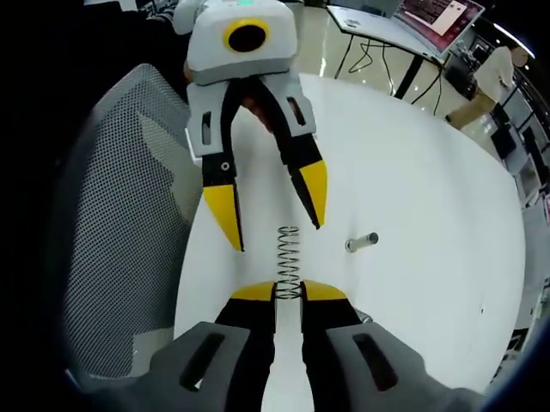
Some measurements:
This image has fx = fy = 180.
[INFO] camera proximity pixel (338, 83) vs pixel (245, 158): pixel (245, 158)
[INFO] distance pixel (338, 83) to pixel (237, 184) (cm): 31.9
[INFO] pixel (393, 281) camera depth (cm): 19.1
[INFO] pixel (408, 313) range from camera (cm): 17.2
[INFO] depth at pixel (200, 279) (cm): 19.2
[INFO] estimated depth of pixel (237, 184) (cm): 23.7
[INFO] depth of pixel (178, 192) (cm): 21.9
